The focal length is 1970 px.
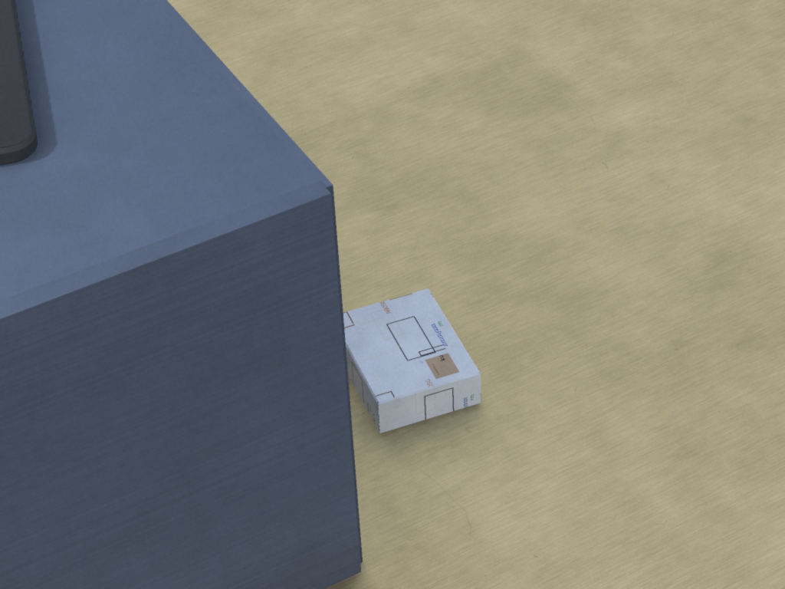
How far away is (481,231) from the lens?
1110 millimetres

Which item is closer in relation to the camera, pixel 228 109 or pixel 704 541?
pixel 228 109

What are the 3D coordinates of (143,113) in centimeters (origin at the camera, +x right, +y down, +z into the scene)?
(-10.4, -7.6, 82.3)

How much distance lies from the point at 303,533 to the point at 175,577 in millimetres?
63

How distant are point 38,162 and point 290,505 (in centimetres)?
19.1

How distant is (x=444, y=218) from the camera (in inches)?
44.10

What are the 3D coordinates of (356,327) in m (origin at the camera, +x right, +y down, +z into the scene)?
(-0.019, 0.017, 1.022)

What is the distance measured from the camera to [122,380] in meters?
0.777

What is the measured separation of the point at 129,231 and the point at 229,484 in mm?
137

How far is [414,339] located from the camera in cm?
101.3

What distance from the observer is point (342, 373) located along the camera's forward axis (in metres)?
0.840

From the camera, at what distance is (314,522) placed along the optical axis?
2.913ft

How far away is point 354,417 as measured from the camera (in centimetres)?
100.3

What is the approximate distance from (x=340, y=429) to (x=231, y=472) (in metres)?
0.053

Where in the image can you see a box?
(408, 361)

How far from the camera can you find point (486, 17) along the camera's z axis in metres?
1.273

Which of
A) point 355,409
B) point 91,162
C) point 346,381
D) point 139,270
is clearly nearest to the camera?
point 139,270

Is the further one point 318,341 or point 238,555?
point 238,555
